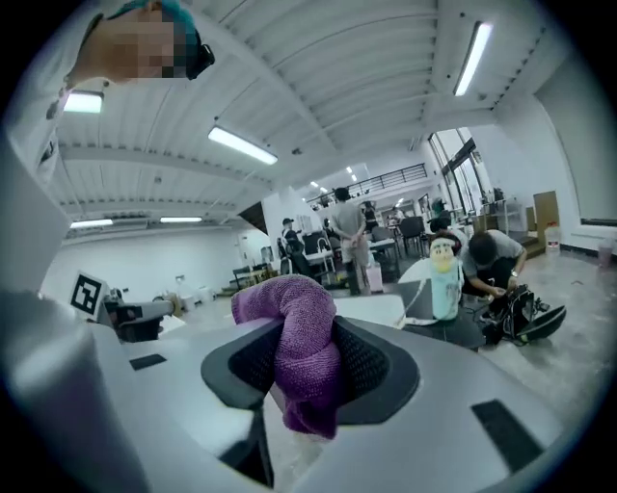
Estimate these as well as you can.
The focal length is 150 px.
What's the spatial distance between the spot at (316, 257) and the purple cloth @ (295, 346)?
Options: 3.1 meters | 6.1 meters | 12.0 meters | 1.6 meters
3.1 meters
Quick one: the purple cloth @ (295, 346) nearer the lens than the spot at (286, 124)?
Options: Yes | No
Yes
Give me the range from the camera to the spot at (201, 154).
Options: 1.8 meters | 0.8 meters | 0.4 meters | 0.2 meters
1.8 meters
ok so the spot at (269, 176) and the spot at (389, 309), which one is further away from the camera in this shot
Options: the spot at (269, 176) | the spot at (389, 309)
the spot at (269, 176)
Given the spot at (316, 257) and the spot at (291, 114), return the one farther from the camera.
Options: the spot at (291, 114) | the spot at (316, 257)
the spot at (316, 257)
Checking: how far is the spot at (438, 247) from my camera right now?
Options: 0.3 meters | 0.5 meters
0.3 meters
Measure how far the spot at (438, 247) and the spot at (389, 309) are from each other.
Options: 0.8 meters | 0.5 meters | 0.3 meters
0.3 meters
